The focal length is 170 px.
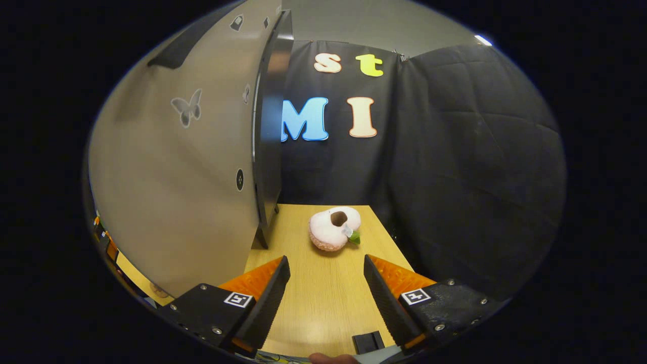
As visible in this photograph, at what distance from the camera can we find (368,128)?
818mm

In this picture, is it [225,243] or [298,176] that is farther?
[298,176]

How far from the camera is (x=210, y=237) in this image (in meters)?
0.16

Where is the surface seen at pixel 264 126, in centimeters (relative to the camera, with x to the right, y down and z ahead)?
(-14.5, -16.5, 34.9)

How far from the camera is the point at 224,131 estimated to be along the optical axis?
0.19 metres

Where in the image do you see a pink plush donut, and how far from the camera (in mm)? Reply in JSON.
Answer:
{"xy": [334, 228], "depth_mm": 468}

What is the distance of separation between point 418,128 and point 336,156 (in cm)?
48.2

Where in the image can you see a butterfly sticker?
(186, 107)

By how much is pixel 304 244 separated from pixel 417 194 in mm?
595

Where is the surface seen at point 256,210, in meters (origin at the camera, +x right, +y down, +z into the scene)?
(-0.175, 0.071, 0.387)

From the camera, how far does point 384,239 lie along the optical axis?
1.779ft

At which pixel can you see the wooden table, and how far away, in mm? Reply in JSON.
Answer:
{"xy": [323, 303], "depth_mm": 292}

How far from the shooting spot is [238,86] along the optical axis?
7.58 inches

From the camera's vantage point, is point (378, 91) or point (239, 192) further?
point (378, 91)

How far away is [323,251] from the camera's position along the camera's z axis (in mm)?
481

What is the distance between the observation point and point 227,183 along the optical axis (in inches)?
8.69

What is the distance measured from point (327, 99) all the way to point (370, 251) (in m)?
0.87

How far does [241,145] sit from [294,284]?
0.40 metres

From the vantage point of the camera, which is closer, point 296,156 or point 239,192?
point 239,192

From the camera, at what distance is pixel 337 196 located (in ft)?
2.85

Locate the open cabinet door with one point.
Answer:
[187, 177]
